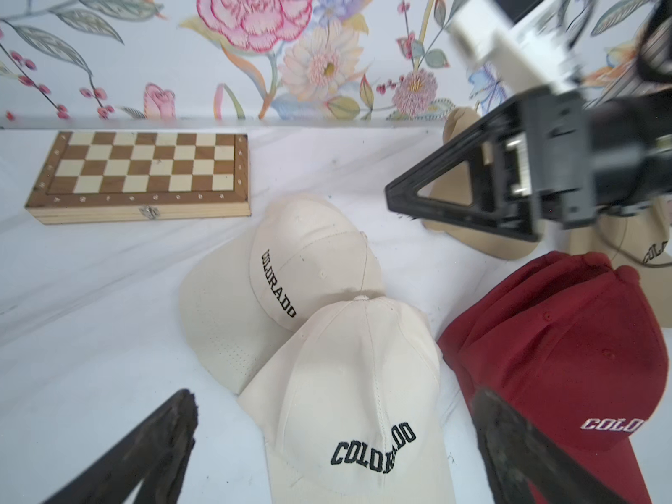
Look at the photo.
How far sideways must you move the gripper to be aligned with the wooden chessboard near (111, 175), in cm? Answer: 27.4 centimeters to the left
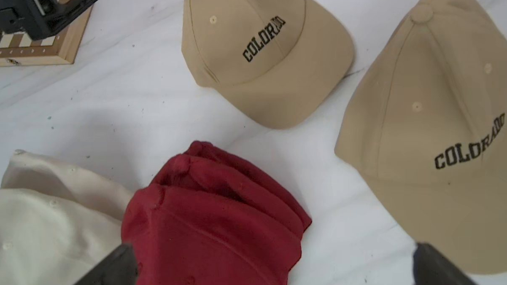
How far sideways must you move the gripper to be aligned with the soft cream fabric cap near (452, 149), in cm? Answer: 15.8 centimeters to the right
